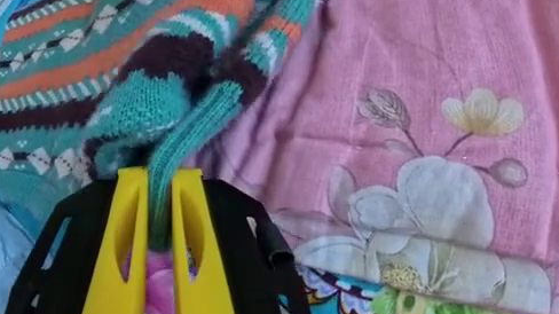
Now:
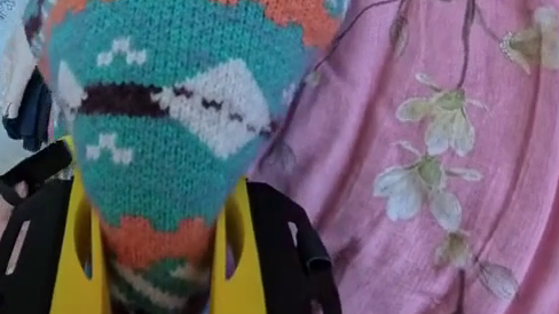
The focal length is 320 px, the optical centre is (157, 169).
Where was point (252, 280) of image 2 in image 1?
moved
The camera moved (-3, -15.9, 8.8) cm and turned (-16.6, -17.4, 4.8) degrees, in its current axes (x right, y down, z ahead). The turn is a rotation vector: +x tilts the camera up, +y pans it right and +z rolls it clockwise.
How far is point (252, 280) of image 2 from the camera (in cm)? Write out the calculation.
Match in image 1: it moved, so can't triangulate
Depth by eye ≈ 7.5 cm
